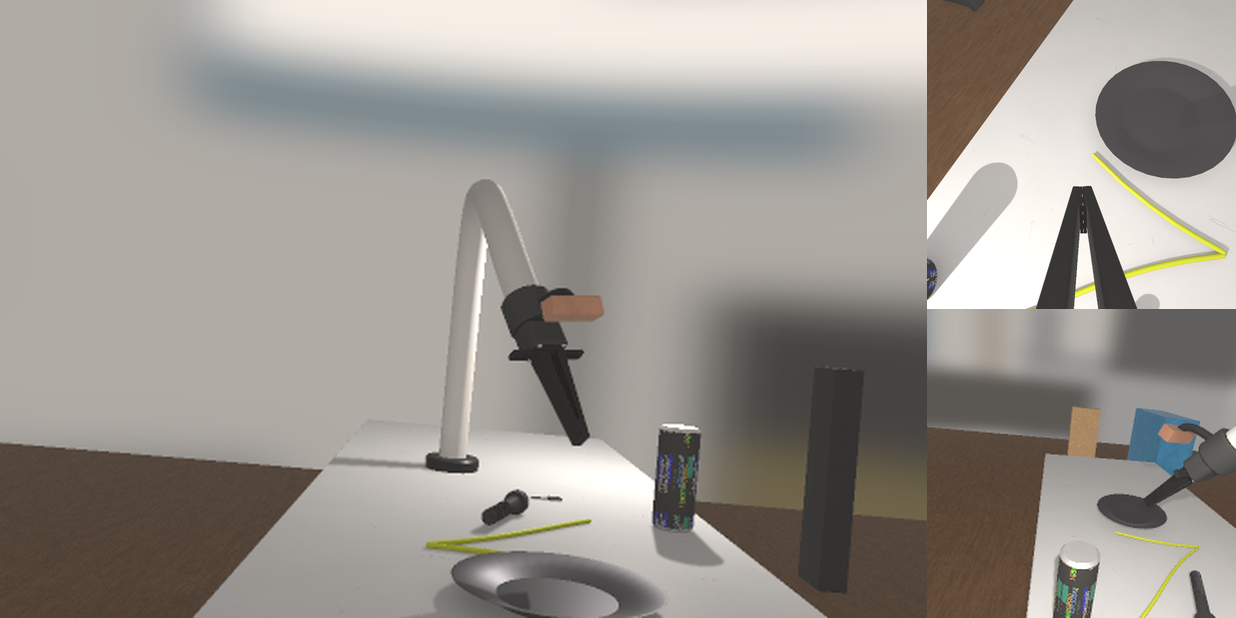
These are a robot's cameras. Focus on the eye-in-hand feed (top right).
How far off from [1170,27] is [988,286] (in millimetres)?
505

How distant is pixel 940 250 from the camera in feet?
0.805

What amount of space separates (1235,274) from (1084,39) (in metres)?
0.421

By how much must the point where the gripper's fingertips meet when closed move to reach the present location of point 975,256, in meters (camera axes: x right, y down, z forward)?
(-0.136, 0.099, 0.108)

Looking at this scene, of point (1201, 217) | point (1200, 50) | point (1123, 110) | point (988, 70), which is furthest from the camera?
point (988, 70)

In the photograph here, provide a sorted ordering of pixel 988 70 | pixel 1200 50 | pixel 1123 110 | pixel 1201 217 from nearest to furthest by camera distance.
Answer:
pixel 1201 217
pixel 1123 110
pixel 1200 50
pixel 988 70

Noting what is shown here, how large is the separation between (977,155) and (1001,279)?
17.6 cm

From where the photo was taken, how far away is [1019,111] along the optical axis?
12.34 inches

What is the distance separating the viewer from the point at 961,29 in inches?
63.00

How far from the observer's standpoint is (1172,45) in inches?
13.31

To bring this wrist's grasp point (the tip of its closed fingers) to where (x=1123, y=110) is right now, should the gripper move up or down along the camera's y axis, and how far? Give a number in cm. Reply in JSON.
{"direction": "up", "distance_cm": 10.1}

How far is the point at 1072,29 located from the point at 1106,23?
6.6 centimetres

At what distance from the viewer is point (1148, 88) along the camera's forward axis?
11.96 inches

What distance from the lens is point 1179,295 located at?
20.8 centimetres

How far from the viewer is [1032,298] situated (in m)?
0.219

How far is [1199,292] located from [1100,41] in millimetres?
408

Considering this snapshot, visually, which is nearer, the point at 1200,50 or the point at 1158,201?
the point at 1158,201

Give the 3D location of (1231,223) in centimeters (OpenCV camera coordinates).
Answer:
(18.4, 8.5, 22.9)

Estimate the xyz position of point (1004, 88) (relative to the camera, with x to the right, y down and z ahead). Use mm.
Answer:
(-546, -464, 1329)

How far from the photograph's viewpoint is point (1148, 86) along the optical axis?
304 mm

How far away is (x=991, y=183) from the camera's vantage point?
0.272 metres

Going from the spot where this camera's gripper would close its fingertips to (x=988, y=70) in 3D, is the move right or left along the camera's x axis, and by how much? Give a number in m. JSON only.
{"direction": "left", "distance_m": 0.702}

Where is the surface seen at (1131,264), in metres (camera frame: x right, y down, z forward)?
(0.059, 0.131, 0.223)

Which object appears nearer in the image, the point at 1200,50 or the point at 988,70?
the point at 1200,50

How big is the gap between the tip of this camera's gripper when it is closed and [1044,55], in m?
0.319

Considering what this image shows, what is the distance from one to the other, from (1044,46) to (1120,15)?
16.6cm

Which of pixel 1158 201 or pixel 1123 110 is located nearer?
pixel 1158 201
